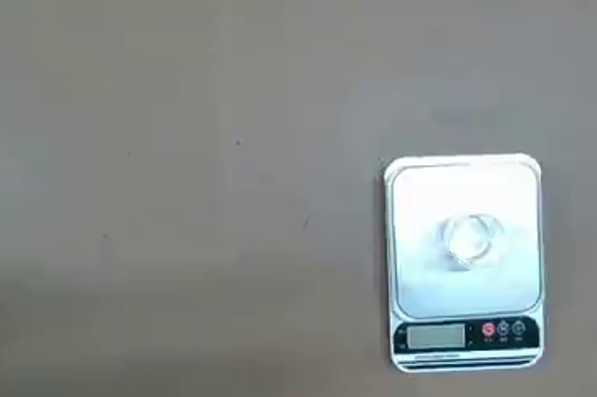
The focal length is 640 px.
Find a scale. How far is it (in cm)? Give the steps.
Pixel: (465, 247)
Endpoints: (461, 155), (468, 369)
Size in pixels = sqrt((468 - 461)^2 + (369 - 155)^2) = 214 px
True size: about 20.3 cm
Depth = focal length * true size / size in pixels = 640 * 20.3 / 214 = 60.7 cm
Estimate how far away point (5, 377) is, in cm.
61.7
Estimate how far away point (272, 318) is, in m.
0.62
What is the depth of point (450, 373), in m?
0.63
